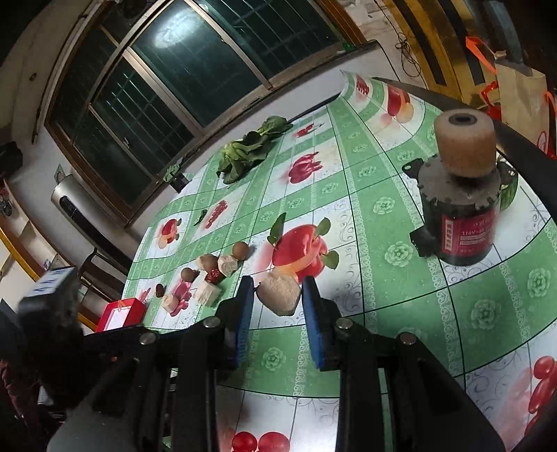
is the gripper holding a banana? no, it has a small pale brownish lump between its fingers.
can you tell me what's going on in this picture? a black gripper holds a small pale lump over a table with a green and white fruit-print cloth, with other small lumps, some green leaves and a dark jar-like object on it.
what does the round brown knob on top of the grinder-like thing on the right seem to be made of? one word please wood
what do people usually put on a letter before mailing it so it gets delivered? a postage stamp and an address
Give the depth of the spot at (311, 94) relative to the camera. Answer in centimeters. 109.9 cm
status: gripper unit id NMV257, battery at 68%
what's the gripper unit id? it's NMV257
How far back from the lens is the green fruit-print tablecloth at (383, 313)? Answer in centimeters. 11.9 cm
